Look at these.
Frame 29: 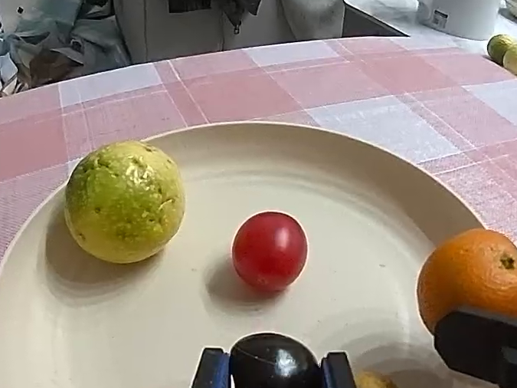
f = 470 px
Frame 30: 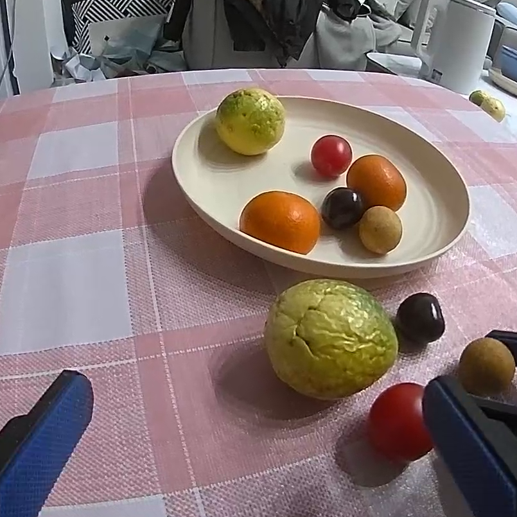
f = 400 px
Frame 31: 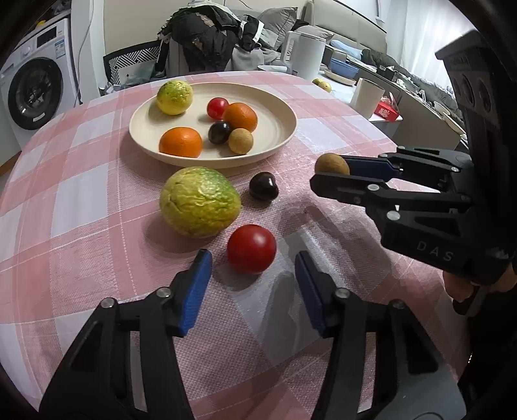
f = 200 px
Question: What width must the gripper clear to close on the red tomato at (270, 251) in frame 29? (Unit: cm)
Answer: approx. 3.1 centimetres

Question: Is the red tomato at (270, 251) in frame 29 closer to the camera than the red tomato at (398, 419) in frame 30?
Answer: no

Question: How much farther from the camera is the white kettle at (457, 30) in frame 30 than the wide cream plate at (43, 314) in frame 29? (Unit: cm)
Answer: 49.5 centimetres

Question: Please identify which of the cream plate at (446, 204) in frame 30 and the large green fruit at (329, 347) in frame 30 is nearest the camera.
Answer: the large green fruit

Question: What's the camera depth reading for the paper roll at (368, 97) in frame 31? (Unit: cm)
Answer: approx. 49.6 centimetres

